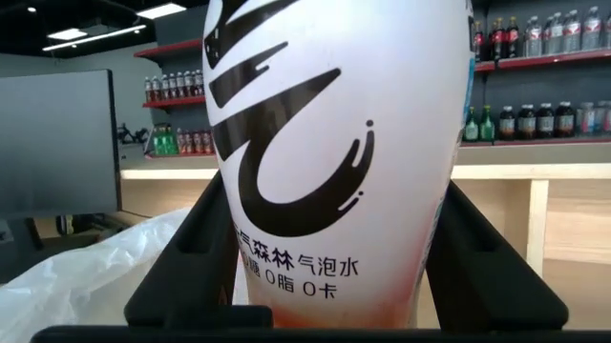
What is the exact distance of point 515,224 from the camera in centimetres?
48.8

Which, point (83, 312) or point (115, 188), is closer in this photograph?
point (83, 312)

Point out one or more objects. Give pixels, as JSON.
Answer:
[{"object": "bottle", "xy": [334, 162]}]

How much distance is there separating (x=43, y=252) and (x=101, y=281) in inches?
20.17

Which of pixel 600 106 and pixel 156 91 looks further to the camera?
pixel 156 91

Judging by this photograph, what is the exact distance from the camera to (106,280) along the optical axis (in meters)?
0.369

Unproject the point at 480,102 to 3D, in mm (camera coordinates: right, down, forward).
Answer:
(1062, -422, 1863)

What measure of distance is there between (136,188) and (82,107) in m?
0.242

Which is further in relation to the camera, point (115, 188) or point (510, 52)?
point (510, 52)

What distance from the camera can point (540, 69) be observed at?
168.4 cm

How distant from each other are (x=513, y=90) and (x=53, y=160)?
2.132 metres

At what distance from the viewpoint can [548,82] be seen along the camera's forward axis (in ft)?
5.601

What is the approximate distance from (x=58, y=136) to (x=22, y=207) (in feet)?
0.597

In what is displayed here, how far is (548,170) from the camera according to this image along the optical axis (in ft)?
1.327

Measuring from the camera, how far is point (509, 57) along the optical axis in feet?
5.265

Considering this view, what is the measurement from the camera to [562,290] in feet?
1.388

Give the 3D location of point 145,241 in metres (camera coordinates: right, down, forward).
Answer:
(-0.199, 0.087, 0.390)

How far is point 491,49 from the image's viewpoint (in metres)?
1.639
